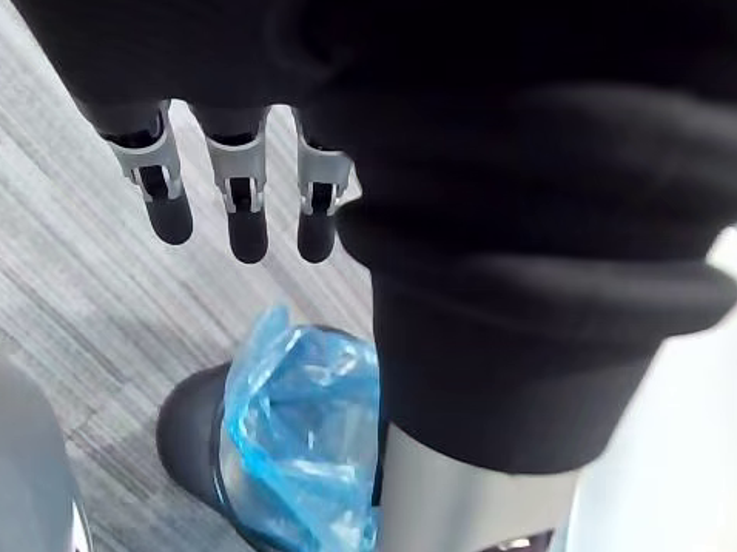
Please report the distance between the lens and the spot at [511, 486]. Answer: Approx. 7.6 cm
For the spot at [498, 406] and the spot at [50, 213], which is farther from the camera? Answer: The spot at [50, 213]
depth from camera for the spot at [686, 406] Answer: Approx. 50.3 cm
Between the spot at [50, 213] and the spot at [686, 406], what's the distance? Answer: Approx. 71.2 cm
